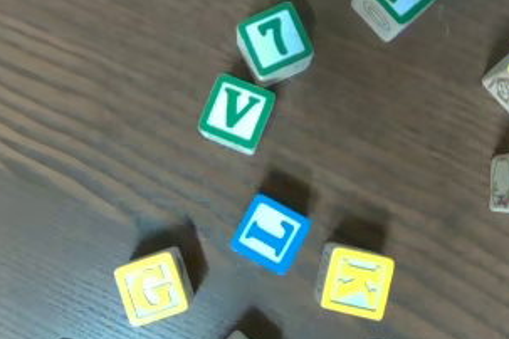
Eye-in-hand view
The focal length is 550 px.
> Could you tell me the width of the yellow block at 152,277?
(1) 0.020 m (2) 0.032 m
2
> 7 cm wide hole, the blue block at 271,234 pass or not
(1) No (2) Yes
2
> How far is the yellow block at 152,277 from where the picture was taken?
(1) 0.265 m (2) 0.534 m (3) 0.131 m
1
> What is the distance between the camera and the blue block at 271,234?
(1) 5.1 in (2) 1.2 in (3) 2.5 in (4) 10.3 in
4
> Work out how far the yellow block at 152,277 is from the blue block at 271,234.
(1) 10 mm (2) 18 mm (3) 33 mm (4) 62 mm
4
